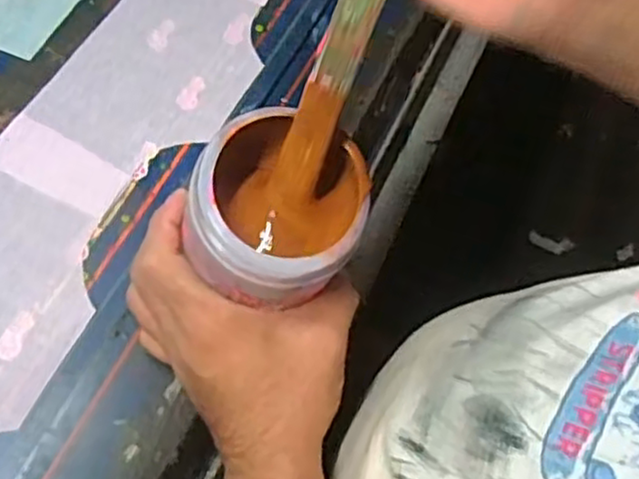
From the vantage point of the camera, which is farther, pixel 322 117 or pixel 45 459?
pixel 45 459

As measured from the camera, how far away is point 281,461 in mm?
377

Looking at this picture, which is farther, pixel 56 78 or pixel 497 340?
pixel 56 78

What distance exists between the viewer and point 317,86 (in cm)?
33.6

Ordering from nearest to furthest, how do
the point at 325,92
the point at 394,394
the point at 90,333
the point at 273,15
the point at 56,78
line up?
the point at 325,92 → the point at 394,394 → the point at 90,333 → the point at 56,78 → the point at 273,15

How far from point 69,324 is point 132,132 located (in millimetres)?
156

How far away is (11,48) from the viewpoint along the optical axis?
0.54 m

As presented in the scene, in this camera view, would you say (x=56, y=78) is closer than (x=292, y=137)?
No

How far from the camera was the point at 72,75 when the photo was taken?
1.783 ft

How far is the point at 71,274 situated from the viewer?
0.48 metres

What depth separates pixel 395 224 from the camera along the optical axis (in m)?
0.60

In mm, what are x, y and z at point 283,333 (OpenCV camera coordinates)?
(-21, 51, 392)

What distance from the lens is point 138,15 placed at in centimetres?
57.3

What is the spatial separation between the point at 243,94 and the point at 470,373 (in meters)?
0.30

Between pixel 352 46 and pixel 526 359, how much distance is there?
6.48 inches

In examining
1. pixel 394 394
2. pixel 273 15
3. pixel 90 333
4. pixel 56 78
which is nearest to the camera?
pixel 394 394

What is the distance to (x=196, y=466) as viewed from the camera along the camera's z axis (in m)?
0.52

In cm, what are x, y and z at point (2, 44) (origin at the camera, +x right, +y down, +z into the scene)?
(-25.7, -15.7, 54.4)

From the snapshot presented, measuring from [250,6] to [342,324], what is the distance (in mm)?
322

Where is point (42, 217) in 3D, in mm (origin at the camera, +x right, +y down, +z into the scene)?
(-197, -15, 489)

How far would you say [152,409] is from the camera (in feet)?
1.52

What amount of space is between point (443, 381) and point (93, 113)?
0.33m

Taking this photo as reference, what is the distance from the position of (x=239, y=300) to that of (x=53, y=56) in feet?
0.97
